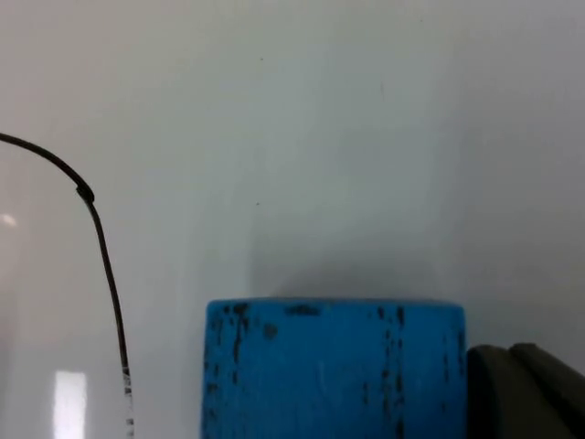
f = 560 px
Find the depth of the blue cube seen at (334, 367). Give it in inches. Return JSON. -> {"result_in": 5}
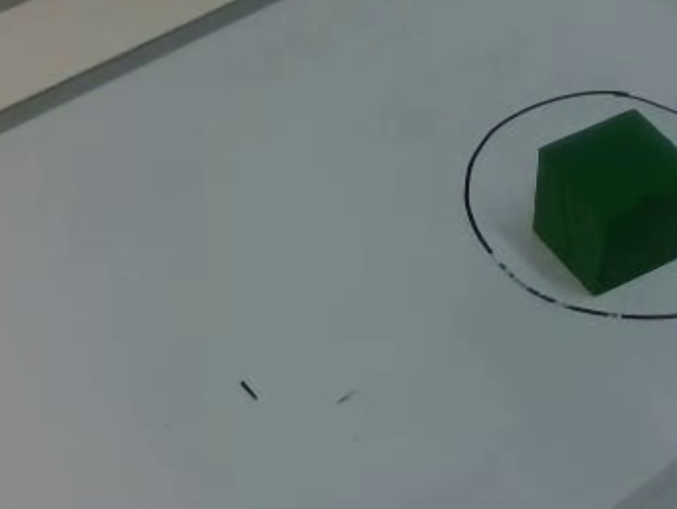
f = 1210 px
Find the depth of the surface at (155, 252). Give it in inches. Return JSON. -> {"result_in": 22}
